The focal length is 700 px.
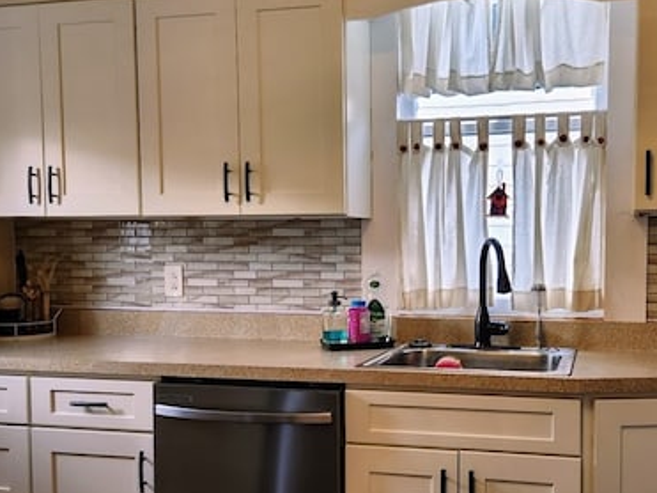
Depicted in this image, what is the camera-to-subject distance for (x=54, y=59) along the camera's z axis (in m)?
2.70

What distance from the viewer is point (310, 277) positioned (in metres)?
2.69

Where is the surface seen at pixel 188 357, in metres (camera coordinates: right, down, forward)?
(-0.43, 0.35, 2.28)

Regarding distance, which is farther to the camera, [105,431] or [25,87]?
[25,87]

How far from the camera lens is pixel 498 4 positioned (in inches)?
96.7

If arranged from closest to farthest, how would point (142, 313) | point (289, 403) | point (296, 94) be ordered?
1. point (289, 403)
2. point (296, 94)
3. point (142, 313)

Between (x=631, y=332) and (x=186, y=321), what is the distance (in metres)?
1.67

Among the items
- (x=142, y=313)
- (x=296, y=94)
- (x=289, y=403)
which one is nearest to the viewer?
(x=289, y=403)

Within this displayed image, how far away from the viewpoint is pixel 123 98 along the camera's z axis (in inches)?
103

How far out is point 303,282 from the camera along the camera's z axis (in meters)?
2.69

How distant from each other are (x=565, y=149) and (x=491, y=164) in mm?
266

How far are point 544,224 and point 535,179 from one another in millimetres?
159

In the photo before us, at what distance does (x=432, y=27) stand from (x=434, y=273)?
0.89m

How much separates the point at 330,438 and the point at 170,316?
1.09 m

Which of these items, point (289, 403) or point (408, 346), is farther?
point (408, 346)

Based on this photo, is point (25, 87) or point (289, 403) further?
point (25, 87)

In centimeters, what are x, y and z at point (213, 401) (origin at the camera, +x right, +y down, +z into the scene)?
(-33, 46, 212)

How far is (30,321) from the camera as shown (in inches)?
113

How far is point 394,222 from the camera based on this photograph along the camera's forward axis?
2577 millimetres

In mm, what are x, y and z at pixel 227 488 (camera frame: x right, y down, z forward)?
(-294, 718, 2106)

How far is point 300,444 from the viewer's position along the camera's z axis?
2.03 metres

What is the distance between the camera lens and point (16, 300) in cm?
291

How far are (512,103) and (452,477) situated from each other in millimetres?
1332
